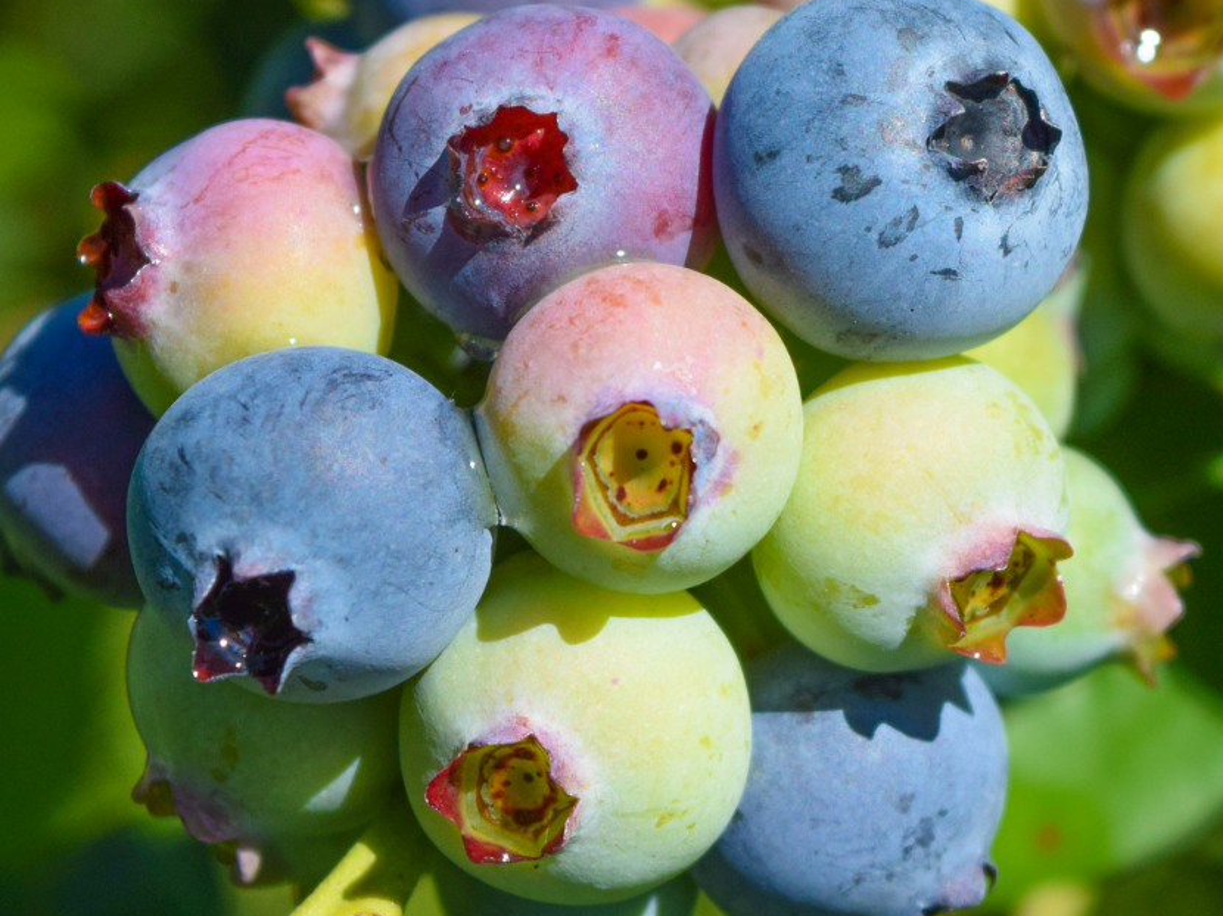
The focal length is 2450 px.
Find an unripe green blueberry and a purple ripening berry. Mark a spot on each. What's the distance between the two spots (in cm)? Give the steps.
Unripe green blueberry: pixel (578, 738), depth: about 9.0 cm
Purple ripening berry: pixel (538, 162), depth: about 9.2 cm
Difference across the image: about 2.1 cm
Depth difference = 9.2 - 9.0 = 0.2 cm
Total distance = sqrt(difference across the image^2 + depth difference^2) = sqrt(2.1^2 + 0.2^2) = 2.1 cm
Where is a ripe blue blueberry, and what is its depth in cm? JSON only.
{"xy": [898, 170], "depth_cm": 9.1}
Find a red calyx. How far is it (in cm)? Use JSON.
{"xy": [111, 259], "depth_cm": 9.5}
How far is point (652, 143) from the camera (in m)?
0.093
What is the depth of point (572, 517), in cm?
8.8
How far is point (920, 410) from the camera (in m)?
0.093
